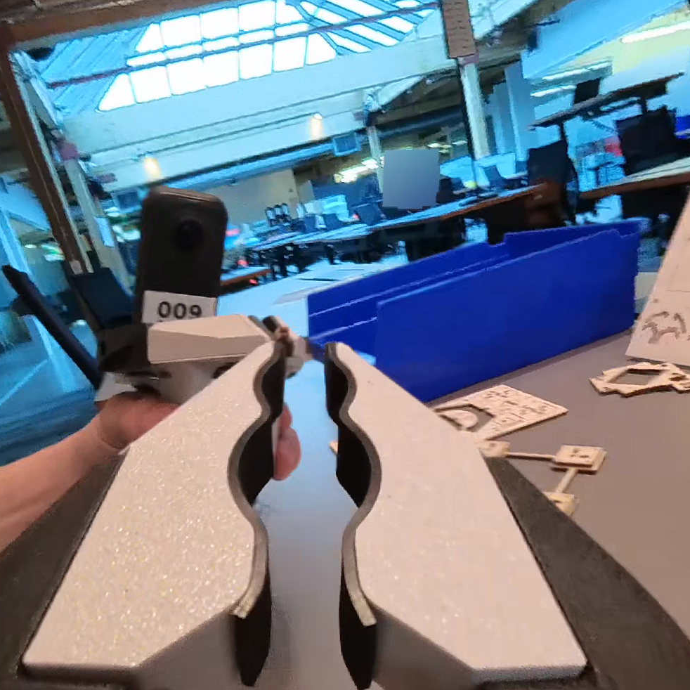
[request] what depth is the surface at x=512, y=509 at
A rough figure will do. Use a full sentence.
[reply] The surface at x=512, y=509 lies at roughly 3 inches from the camera.
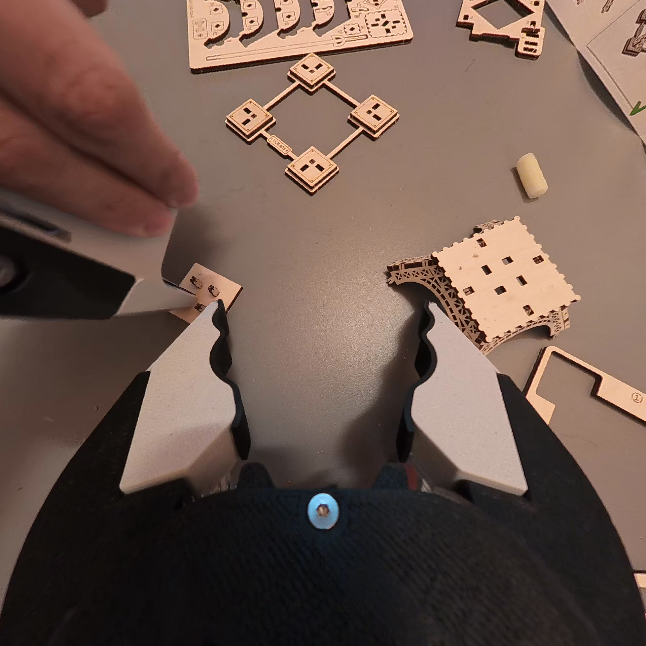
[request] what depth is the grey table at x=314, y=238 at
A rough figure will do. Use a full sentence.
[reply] The grey table at x=314, y=238 lies at roughly 6 inches from the camera.
